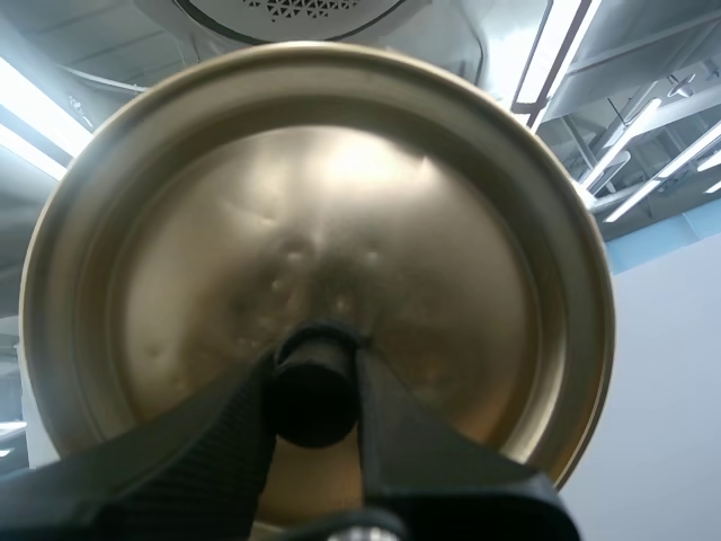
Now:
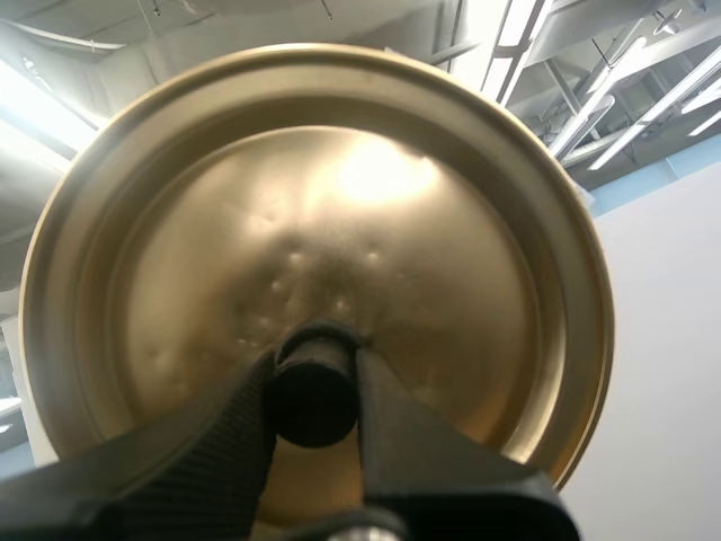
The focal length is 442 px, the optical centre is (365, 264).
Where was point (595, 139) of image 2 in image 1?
[611, 192]
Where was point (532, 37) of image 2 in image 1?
[549, 96]
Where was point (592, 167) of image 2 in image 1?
[607, 219]
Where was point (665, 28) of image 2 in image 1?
[679, 91]
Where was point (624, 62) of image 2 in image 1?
[640, 121]
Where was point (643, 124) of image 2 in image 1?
[659, 180]
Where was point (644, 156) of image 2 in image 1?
[661, 210]
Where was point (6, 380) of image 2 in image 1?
[13, 403]
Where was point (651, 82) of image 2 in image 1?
[667, 140]
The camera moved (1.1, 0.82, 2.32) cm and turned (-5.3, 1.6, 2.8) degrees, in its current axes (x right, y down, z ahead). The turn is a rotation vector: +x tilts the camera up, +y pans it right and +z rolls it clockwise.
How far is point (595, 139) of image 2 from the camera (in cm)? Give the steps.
In image 1: (611, 192)
Lens distortion: small
Without the rotation = (611, 192) rotated by (5.3, -1.6, -2.8) degrees = (595, 139)
Disparity in x = 595 − 595 = 0 px, too small to triangulate
Depth ≈ 497.9 cm
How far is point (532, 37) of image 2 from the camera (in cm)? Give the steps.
In image 1: (549, 96)
Lens distortion: small
Without the rotation = (549, 96) rotated by (5.3, -1.6, -2.8) degrees = (532, 41)
Disparity in y = 41 − 37 = 4 px, too small to triangulate
Depth ≈ 203.5 cm
